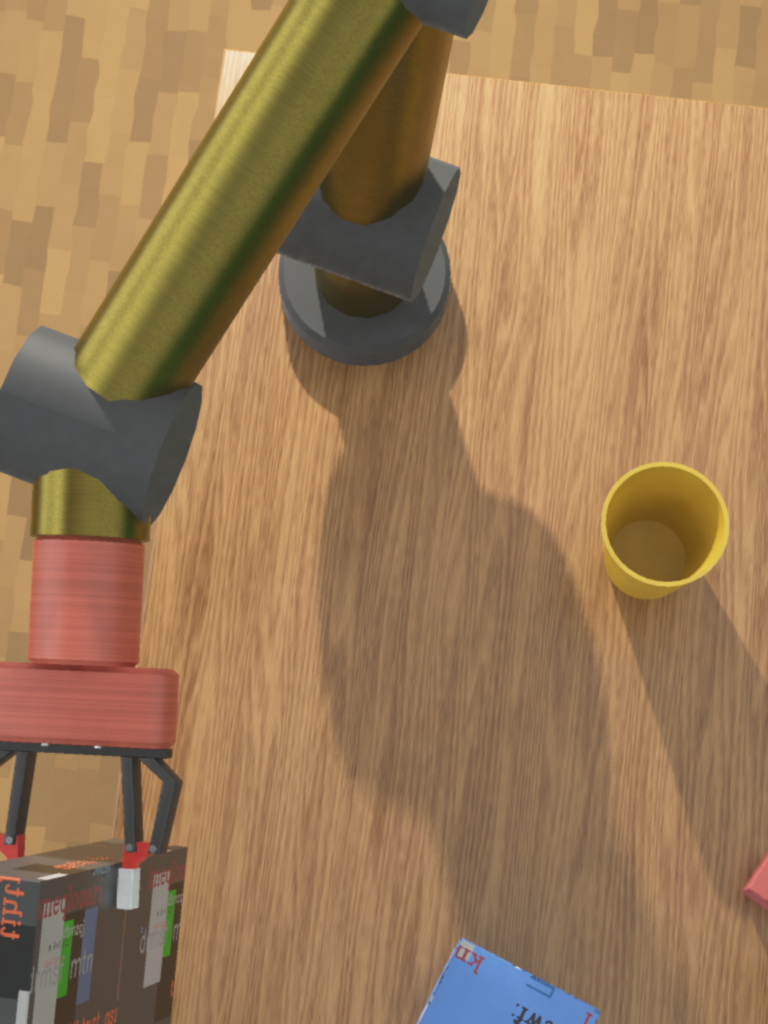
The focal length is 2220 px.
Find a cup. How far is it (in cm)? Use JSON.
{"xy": [662, 529], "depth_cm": 160.2}
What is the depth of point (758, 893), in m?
1.511
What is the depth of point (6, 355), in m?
2.483
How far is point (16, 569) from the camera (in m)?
2.423
